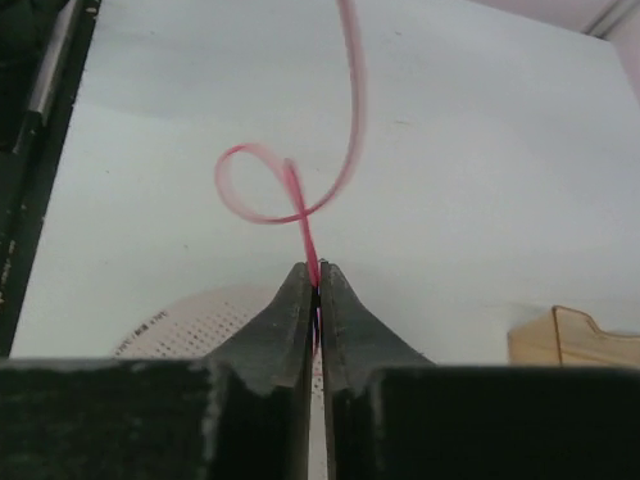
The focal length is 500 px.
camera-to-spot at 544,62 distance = 26 inches.
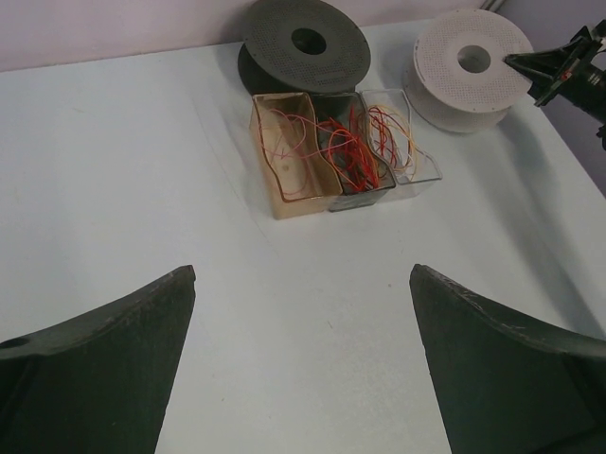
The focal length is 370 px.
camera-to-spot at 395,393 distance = 18 inches.
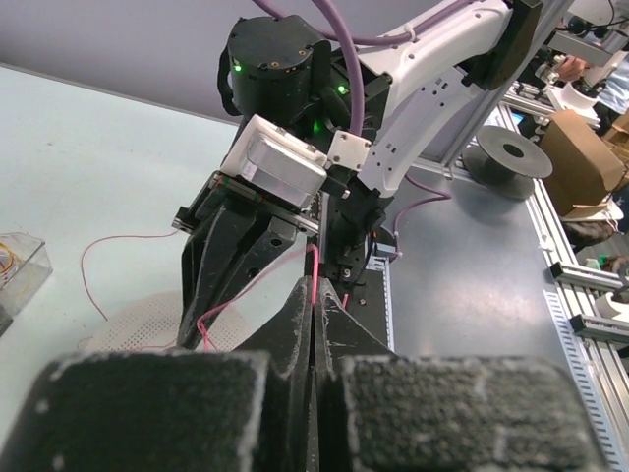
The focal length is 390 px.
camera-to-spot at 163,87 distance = 33 inches.
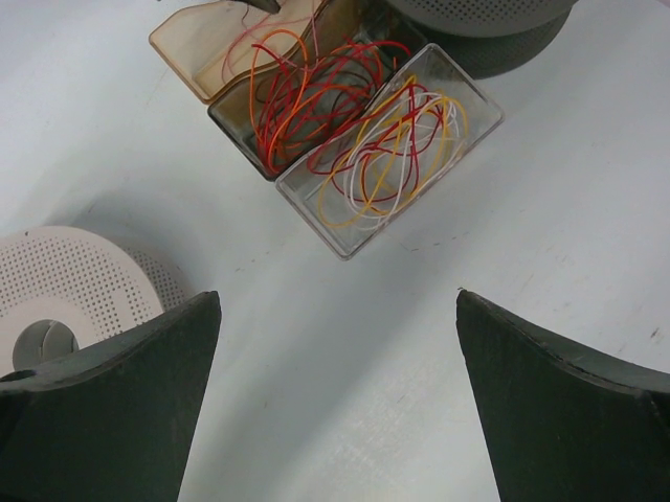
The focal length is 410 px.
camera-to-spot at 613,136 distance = 14 inches.
